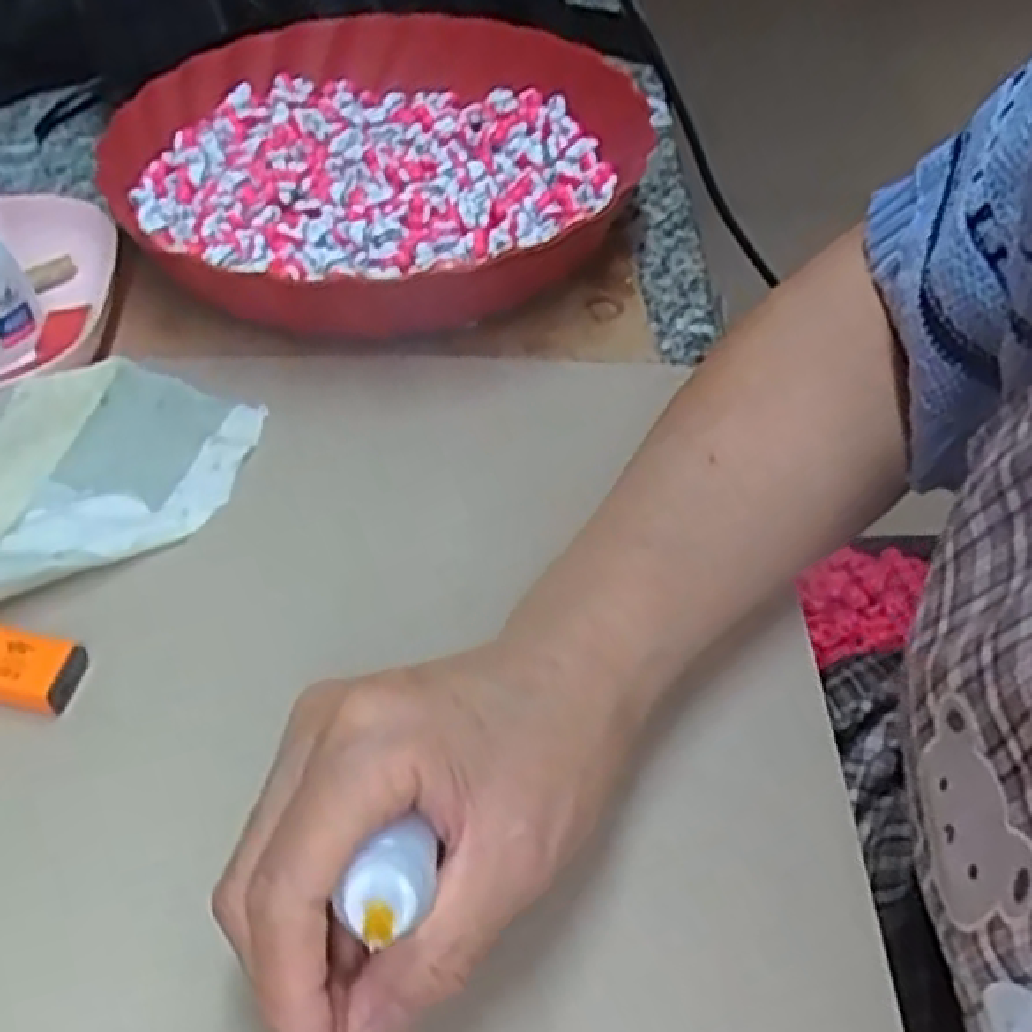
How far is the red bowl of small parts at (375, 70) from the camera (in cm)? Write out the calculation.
Edge pixels: (97, 167), (647, 167)
True span ≈ 25.7 cm
Span in the image = 647 - 97 = 550 px
Focal length ≈ 1090 px
Depth = focal length * true span / span in the image = 1090 * 25.7 / 550 = 50.9 cm
